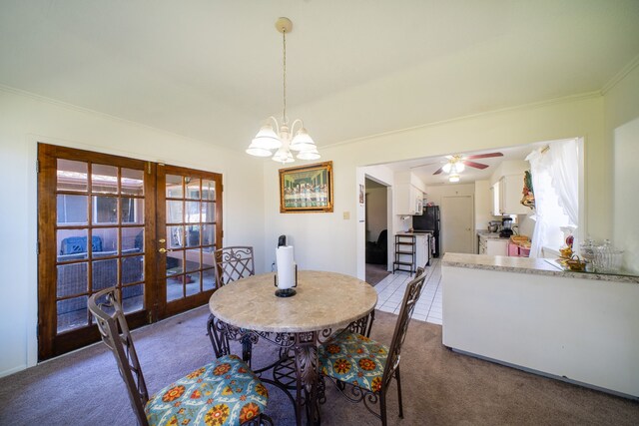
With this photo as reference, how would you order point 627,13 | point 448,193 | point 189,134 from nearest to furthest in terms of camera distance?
1. point 627,13
2. point 189,134
3. point 448,193

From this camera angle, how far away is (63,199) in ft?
6.75

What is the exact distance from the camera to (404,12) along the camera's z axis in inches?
50.1

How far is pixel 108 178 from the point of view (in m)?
2.32

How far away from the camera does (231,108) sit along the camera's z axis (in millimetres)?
2383

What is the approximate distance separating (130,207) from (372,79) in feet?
9.38

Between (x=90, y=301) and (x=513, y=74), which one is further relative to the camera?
(x=513, y=74)

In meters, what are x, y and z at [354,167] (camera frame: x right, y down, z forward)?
(0.50, -0.65, 3.13)

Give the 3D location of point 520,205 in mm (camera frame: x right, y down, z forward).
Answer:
(3435, -136, 3762)

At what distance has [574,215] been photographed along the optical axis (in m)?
2.12

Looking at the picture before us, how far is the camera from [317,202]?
11.2 ft

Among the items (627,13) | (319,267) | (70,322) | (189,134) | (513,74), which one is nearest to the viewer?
(627,13)

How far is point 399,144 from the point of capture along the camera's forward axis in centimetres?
274

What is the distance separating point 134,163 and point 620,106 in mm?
4461

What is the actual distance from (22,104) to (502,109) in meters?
4.30

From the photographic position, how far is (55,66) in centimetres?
167

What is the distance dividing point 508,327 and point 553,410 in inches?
21.2

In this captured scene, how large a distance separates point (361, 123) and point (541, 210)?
263 cm

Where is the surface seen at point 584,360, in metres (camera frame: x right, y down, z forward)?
(2.00, 1.11, 1.66)

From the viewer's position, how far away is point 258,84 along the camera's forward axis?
194cm

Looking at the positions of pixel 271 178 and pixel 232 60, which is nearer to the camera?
pixel 232 60

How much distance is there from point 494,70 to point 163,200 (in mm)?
3560

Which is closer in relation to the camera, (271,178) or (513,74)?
(513,74)
